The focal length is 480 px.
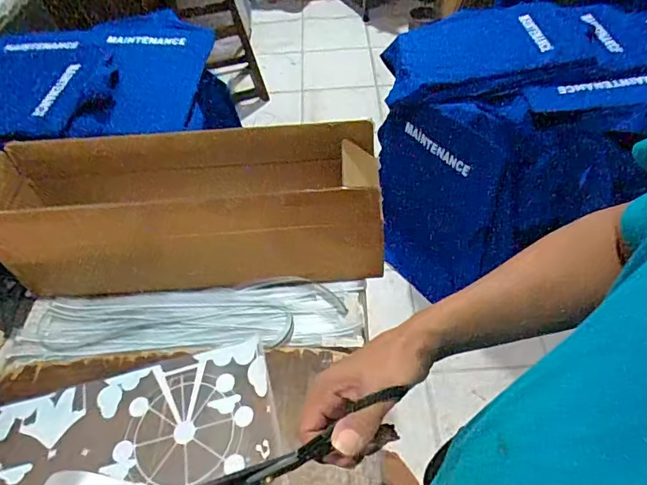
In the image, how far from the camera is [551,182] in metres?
1.44

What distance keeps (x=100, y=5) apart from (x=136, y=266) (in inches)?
85.71

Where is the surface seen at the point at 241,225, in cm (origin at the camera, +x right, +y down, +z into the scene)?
(-12.0, -2.7, 72.0)

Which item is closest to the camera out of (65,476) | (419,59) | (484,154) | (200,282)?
(65,476)

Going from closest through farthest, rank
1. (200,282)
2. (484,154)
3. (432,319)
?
(432,319)
(200,282)
(484,154)

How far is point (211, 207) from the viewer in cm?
70.1

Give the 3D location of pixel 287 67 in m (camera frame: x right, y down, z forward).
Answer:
(-0.203, -1.011, 2.713)

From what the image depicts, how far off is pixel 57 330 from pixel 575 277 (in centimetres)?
78.9

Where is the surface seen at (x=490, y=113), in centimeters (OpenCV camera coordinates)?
(53.0, -40.8, 146.8)

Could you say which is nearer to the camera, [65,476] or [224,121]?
[65,476]

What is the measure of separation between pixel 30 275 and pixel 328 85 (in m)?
2.06

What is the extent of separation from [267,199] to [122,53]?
1.37 metres

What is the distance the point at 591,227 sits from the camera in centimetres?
42.3

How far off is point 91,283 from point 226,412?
34.8cm

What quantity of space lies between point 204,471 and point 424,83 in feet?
4.17

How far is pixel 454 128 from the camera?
151.9 centimetres

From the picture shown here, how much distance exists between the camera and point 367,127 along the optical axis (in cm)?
76.2

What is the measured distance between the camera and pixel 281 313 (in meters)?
0.81

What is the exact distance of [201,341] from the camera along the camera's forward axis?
79.7 centimetres

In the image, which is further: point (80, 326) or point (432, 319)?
point (80, 326)

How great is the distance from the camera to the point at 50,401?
74.0cm

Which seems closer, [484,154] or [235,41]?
[484,154]

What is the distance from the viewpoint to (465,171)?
149.3cm
